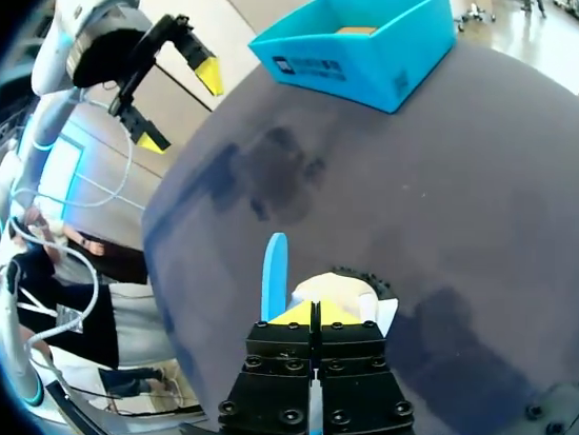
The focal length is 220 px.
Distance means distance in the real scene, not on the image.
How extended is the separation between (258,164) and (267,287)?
32.0 cm

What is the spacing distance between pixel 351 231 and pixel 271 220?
13.2 centimetres

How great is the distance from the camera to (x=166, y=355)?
75.7 cm

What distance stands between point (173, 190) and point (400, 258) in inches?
25.09

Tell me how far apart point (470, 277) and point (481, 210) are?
8.1 centimetres

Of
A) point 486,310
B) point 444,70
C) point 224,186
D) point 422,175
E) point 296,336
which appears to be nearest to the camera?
point 296,336

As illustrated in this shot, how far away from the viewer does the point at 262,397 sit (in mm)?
48

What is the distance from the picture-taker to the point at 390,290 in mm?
221

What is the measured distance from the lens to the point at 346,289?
0.533ft

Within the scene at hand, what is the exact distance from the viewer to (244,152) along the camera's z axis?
461 mm

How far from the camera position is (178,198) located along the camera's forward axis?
0.572 meters

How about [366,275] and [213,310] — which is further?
[213,310]

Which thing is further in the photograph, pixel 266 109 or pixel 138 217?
pixel 138 217

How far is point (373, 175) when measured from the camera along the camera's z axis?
0.918ft

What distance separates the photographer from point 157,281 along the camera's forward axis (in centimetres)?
50.4

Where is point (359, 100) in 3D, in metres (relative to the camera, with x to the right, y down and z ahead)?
(0.116, -0.204, 0.332)

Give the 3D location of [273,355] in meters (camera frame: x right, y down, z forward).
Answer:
(-0.007, 0.049, 0.068)

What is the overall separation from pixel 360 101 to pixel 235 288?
37.8 centimetres

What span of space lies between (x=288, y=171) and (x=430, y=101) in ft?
0.868

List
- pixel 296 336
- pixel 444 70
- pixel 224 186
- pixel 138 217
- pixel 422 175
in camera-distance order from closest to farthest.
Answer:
pixel 296 336
pixel 422 175
pixel 444 70
pixel 224 186
pixel 138 217

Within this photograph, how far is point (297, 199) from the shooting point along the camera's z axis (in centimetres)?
33.6

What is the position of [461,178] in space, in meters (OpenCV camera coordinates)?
(0.210, -0.050, 0.210)

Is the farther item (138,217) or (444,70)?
(138,217)
